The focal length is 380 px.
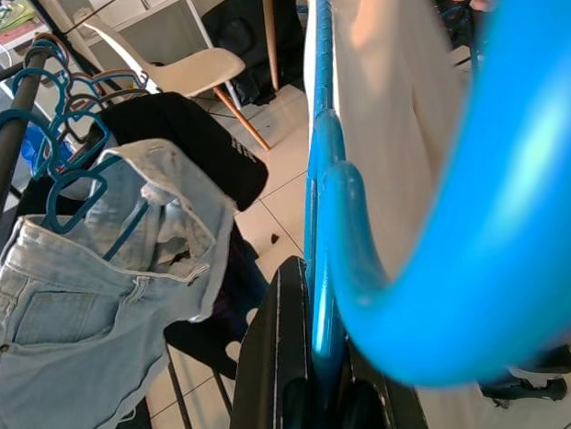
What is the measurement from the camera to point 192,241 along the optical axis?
472 mm

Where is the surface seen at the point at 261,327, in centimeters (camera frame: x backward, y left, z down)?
(-7.4, 0.5, 2.3)

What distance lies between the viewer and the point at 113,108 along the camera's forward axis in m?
0.536

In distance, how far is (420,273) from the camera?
5.3 centimetres

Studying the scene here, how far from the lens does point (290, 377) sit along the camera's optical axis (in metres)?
0.063

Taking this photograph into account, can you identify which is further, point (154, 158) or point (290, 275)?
point (154, 158)

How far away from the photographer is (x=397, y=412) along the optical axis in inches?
2.41

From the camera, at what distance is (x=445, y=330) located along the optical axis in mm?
49

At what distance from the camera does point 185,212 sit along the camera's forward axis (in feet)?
1.493

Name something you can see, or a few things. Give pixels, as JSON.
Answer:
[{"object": "blue hanger", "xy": [323, 225]}]

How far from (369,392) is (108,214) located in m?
0.428

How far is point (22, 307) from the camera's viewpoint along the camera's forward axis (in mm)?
301

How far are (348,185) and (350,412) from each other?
4.0 cm

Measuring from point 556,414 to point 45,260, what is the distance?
3.439 feet

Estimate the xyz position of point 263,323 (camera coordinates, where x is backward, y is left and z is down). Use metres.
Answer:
(-0.075, 0.005, 0.022)

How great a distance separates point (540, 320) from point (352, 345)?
0.030 m

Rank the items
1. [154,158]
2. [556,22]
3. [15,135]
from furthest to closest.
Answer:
[154,158] → [15,135] → [556,22]

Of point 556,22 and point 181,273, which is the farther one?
point 181,273
